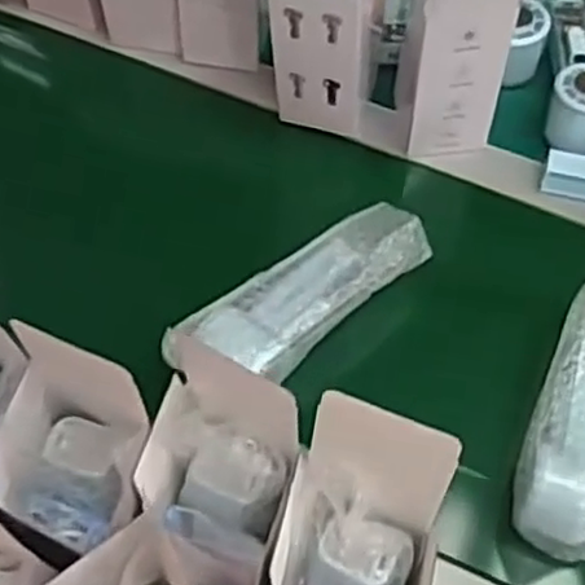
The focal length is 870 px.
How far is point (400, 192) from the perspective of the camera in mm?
827

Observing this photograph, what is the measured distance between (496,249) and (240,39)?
303 mm

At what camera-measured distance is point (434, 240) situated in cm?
82.3

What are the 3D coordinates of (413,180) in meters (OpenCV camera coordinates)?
(0.115, -0.106, 0.823)

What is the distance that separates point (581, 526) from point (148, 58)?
0.559 metres

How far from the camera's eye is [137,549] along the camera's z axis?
424 mm

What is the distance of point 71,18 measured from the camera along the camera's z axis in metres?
0.828

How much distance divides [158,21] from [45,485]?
45.9 cm

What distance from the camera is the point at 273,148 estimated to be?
78.9 centimetres

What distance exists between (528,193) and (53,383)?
1.476ft

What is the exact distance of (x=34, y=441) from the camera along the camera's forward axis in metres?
0.466

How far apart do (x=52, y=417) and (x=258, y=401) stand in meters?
0.117

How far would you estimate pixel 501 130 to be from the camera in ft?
2.733

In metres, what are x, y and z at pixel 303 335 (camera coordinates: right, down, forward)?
(0.008, 0.031, 0.632)

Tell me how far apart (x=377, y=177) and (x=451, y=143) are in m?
0.106

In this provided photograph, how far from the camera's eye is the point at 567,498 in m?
0.554

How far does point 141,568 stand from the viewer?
42.3 cm

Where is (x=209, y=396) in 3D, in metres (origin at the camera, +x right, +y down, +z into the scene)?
(-0.043, 0.054, 0.457)
